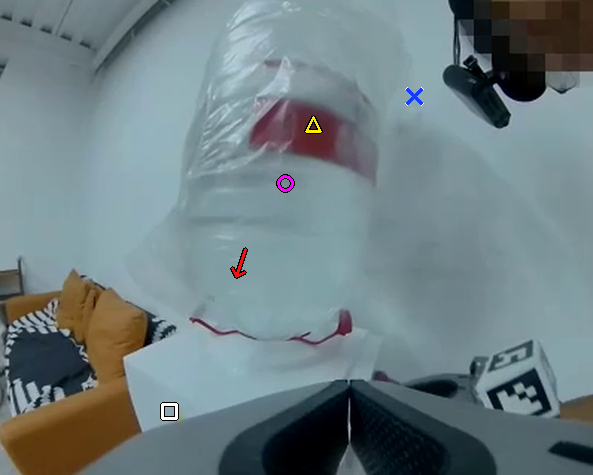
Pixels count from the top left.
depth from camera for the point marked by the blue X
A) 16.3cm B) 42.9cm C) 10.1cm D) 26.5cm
B

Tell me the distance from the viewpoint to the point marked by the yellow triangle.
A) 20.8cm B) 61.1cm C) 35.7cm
A

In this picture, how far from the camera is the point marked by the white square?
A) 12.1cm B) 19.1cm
B

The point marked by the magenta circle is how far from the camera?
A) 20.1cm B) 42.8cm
A

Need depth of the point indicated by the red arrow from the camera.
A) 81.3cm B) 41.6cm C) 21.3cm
C

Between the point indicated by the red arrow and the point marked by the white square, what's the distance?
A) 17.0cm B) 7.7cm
A

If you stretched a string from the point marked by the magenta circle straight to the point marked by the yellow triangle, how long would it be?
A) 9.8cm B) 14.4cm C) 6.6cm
C

